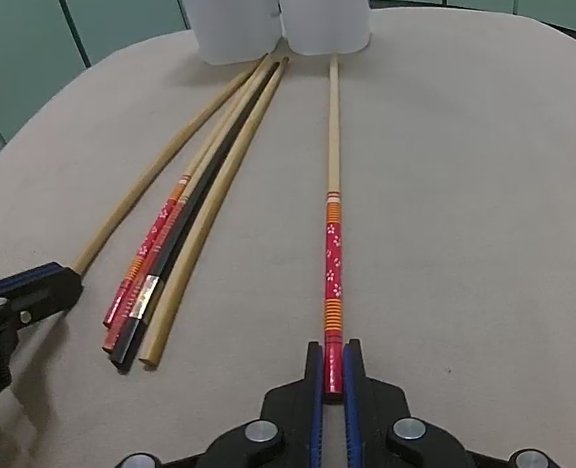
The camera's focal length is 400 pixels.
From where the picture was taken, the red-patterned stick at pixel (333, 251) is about 6.0 inches away.
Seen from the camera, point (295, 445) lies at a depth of 2.9 inches.
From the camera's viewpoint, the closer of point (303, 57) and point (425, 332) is point (425, 332).
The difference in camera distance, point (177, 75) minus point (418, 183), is 6.0 inches.
